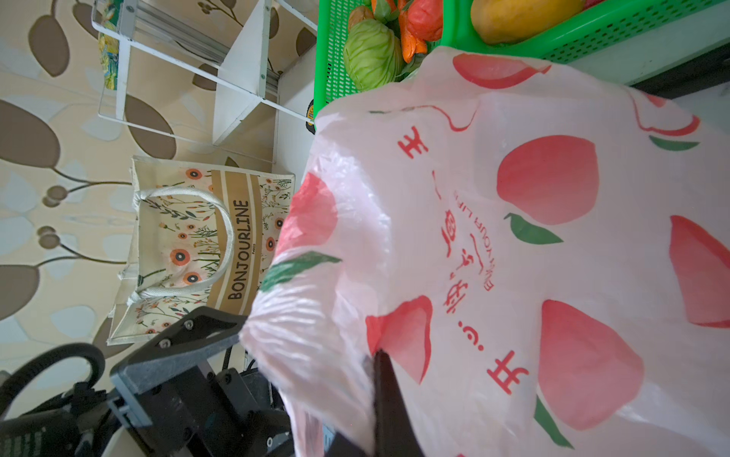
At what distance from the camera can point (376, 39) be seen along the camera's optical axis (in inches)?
13.85

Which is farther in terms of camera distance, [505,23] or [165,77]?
[165,77]

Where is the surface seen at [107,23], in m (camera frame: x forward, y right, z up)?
(0.340, -0.357, 0.247)

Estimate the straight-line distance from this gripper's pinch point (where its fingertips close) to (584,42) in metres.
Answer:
0.298

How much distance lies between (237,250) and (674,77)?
0.644 metres

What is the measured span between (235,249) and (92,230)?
323 mm

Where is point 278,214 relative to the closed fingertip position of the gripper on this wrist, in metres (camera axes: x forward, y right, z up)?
(0.540, -0.238, 0.068)

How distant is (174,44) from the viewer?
0.667m

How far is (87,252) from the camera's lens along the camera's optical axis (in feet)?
1.782

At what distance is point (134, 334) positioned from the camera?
0.448 m

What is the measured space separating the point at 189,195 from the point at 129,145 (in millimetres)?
281

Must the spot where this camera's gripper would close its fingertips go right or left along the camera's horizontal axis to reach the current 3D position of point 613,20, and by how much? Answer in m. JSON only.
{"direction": "right", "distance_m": 0.166}

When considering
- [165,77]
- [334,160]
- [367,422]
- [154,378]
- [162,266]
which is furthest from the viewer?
[165,77]

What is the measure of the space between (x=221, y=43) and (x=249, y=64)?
1.112ft

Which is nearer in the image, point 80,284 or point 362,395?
point 362,395

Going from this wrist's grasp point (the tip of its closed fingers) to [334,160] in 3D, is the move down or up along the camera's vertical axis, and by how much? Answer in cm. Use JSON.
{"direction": "up", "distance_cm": 7.6}

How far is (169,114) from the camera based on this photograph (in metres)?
0.654

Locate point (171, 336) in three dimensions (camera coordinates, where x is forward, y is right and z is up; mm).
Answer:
(185, -147, -78)

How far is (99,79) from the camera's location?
56.8 centimetres

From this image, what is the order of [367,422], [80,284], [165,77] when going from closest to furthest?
[367,422] < [80,284] < [165,77]

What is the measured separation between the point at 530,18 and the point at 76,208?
82.9cm

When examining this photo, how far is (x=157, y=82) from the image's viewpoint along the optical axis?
0.641m

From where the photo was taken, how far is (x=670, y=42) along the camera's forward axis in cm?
21.6

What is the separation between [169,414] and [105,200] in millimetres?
619

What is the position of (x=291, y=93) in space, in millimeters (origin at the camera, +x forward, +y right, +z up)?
(734, -239, 345)

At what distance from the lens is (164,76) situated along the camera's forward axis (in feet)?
2.130

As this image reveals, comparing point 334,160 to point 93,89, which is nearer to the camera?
point 334,160
